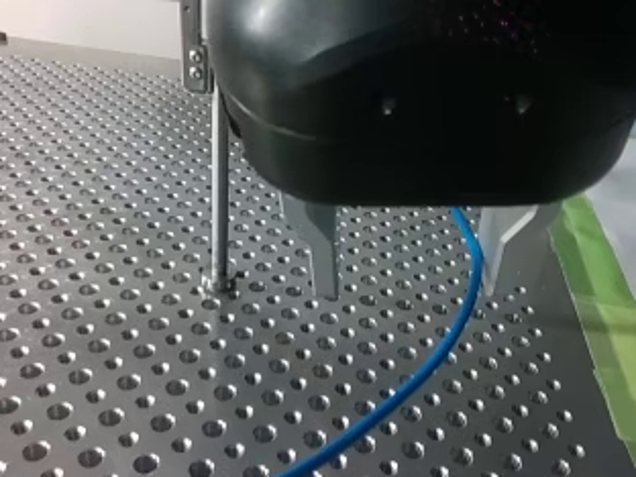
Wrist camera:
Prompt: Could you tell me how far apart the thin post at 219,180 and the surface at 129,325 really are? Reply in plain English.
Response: Straight line: 80mm.

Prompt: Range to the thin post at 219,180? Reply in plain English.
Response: That's 301mm.

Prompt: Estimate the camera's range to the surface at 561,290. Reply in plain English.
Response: About 360mm.

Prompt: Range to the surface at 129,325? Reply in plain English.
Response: Maybe 297mm.

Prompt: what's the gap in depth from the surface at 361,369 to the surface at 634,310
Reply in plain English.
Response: About 65mm further away.

